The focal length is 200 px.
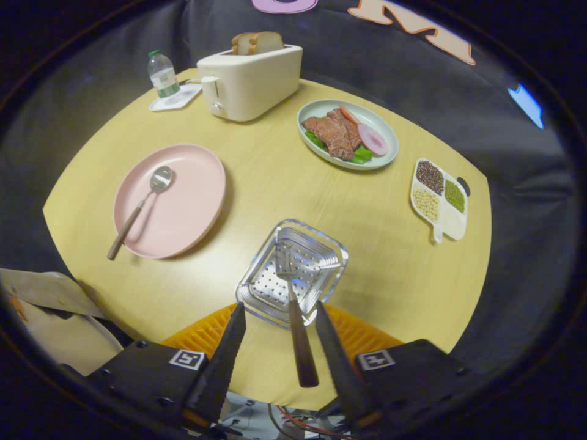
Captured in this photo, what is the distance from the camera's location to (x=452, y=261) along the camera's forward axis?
0.292m

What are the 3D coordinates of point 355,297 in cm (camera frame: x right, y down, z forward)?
(9.5, 13.4, 27.2)

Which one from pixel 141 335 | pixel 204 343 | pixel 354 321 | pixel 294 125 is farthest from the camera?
pixel 294 125

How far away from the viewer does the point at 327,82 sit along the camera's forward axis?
48.1 cm

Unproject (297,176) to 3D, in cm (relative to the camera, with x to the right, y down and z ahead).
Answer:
(0.7, -8.3, 32.5)

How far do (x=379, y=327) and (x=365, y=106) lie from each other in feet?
1.836

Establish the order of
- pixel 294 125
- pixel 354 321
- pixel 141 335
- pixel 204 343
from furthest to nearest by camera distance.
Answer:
pixel 294 125, pixel 141 335, pixel 354 321, pixel 204 343

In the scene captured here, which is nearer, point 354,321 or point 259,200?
point 354,321

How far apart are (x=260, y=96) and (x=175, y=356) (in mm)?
414

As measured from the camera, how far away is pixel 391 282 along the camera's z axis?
0.921ft

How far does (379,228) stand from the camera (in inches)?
11.99

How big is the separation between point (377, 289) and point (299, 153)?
0.294 meters

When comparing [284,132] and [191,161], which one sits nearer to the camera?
[191,161]

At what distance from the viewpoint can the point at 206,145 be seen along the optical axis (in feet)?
1.114

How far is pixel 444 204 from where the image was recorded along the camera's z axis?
308 mm

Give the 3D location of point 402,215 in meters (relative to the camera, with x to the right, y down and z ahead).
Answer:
(0.190, -0.011, 0.313)

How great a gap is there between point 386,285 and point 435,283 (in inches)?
4.37

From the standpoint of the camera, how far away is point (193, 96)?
1.262 ft

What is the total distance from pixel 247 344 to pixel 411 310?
0.277 meters

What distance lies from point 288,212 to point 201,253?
151 millimetres

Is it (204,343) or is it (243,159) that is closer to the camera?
(204,343)

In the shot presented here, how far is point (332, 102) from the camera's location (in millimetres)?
359

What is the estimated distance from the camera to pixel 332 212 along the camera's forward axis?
30.9 centimetres
